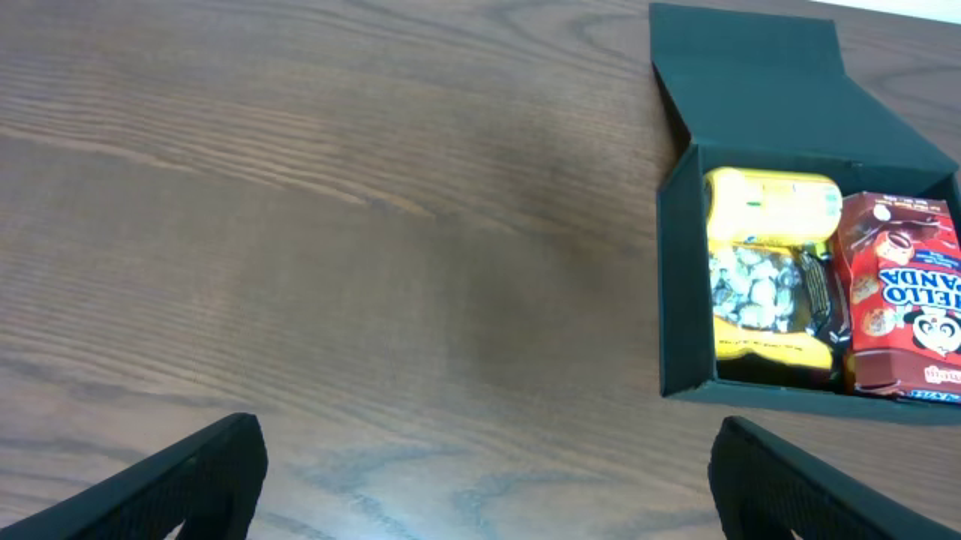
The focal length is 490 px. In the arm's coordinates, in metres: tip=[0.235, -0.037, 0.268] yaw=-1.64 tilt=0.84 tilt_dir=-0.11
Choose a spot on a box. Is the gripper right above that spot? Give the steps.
Box: pixel (769, 110)
Spot straight below the gripper: (465, 461)
Offset right in the image ≈ 0.255 m
Offset up in the image ≈ 0.284 m
Image right, in the arm's axes = (cos(yaw), sin(yaw)) = (cos(-1.64), sin(-1.64)) = (-0.069, -0.998)
Image up, in the arm's axes = (-sin(yaw), cos(yaw)) = (0.998, -0.069)
Move = offset right × image right + offset up × image up = 0.255 × (-0.069, -0.998) + 0.284 × (0.998, -0.069) = (0.266, -0.274) m
Goal = tip + move = (0.235, -0.037) + (0.266, -0.274) = (0.501, -0.311) m
Distance to move = √(0.266² + (-0.274)²) = 0.382 m
Lined up (within 0.02 m)? 0.382 ≥ 0.02, so no
